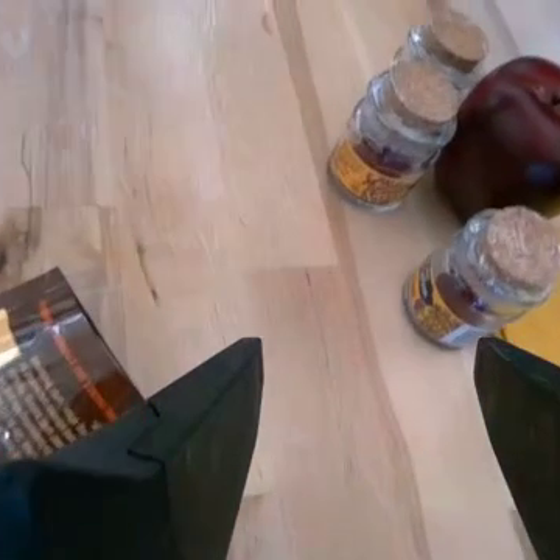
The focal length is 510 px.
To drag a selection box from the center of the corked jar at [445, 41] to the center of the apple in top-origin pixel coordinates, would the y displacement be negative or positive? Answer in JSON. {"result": "positive"}
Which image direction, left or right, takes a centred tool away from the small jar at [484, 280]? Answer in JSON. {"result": "left"}
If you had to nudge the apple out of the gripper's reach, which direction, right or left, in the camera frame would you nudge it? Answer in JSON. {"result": "right"}
